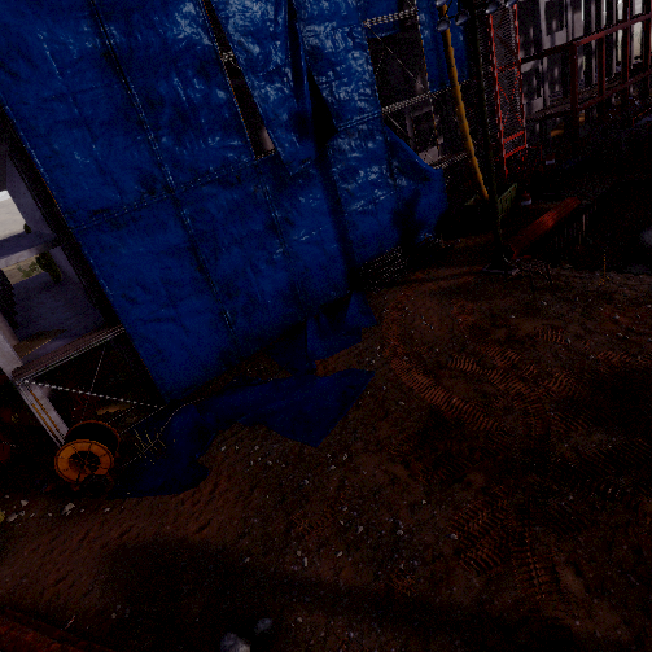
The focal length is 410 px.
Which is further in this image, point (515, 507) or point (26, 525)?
point (26, 525)

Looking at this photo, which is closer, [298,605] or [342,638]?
[342,638]

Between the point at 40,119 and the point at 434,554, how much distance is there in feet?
55.0

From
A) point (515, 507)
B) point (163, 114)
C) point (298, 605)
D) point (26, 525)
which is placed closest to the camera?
point (298, 605)

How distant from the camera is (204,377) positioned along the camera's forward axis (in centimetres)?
1817

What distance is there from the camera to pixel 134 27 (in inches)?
544

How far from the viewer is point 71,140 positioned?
525 inches

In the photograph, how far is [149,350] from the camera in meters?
16.4

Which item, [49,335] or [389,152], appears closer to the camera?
[49,335]

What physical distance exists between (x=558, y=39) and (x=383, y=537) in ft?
131

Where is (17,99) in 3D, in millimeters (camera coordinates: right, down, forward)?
(-9739, -7152, 12219)

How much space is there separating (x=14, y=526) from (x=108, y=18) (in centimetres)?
1743

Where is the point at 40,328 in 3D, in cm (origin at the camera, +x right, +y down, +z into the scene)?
(-1442, 13, 1988)

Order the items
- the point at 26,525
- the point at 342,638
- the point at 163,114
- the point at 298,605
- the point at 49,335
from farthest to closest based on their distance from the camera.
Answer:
the point at 49,335
the point at 163,114
the point at 26,525
the point at 298,605
the point at 342,638

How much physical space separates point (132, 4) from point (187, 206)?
6.91m

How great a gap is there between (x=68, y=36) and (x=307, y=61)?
31.3 feet

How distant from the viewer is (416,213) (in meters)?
24.5

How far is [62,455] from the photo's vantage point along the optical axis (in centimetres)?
1305

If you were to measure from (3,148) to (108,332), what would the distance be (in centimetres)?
850

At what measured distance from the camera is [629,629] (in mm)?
7458

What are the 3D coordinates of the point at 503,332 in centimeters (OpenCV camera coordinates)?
(641, 22, 1568)

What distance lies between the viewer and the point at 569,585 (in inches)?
323

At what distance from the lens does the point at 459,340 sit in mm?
15995
